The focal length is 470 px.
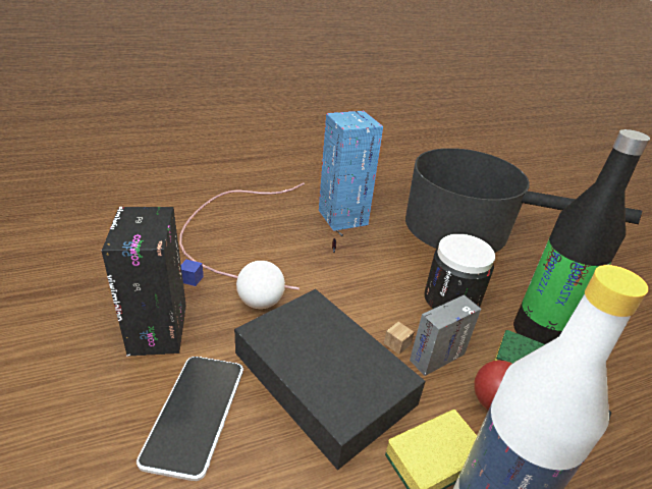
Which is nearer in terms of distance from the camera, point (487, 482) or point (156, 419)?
point (487, 482)

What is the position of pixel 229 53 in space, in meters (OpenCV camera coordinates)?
(-0.365, -0.724, 1.791)

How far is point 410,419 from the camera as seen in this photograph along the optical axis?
1.802 feet

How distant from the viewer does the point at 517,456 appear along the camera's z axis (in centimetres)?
35.9

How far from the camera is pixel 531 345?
1.983 ft

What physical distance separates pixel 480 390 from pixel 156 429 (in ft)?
1.194

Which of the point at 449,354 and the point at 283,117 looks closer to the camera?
the point at 449,354

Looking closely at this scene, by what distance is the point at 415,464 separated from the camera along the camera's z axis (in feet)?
1.554

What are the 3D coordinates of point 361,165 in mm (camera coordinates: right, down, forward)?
(59, -133, 798)

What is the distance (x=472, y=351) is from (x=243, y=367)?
1.003ft

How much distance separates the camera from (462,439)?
19.69 inches

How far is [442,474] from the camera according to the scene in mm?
467

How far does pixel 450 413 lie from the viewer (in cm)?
52.6

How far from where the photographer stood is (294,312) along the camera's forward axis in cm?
61.3

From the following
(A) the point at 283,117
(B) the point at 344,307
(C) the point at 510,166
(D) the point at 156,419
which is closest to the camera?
(D) the point at 156,419

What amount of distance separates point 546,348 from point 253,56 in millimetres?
1695

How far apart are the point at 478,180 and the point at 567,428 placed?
2.220 feet
